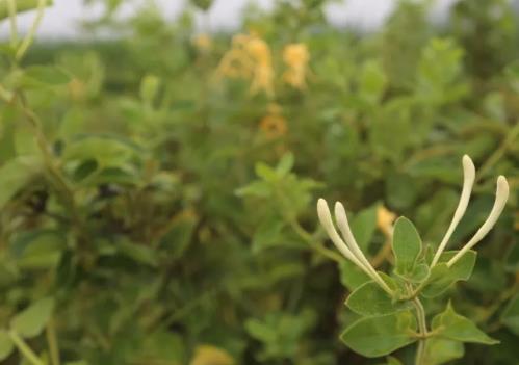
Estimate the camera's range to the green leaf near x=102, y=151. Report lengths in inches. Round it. 24 inches
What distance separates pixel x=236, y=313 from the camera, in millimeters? 779 millimeters
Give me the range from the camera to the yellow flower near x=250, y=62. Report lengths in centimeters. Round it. 88 centimeters
